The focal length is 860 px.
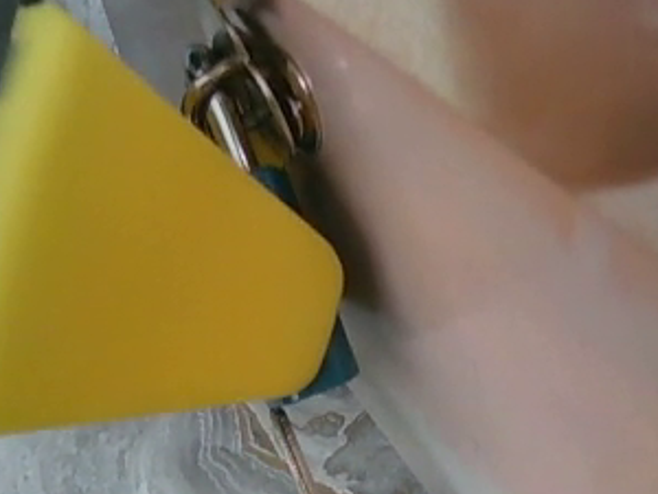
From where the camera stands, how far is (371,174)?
3.30 inches

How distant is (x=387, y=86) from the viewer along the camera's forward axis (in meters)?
0.075

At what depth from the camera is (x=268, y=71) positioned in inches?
3.59

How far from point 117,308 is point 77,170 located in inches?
0.45

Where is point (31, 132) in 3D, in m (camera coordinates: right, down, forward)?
(-0.022, -0.008, 0.064)

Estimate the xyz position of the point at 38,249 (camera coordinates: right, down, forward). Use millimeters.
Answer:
(-22, 0, 64)

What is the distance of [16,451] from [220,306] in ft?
0.614

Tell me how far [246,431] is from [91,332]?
0.145 meters

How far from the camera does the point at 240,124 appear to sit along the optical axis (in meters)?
0.096

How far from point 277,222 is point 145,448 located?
0.506ft

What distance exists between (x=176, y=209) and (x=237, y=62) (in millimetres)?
26

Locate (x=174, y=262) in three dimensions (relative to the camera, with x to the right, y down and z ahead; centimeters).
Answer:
(-1.3, 0.1, 7.3)

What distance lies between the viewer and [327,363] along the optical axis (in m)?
0.095

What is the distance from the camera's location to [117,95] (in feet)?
0.223

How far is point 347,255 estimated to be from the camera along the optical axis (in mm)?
101

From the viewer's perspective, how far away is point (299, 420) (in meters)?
0.204

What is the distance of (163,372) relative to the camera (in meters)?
0.074

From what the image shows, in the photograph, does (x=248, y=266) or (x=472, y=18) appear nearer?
(x=472, y=18)

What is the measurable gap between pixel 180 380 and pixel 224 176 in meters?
0.018
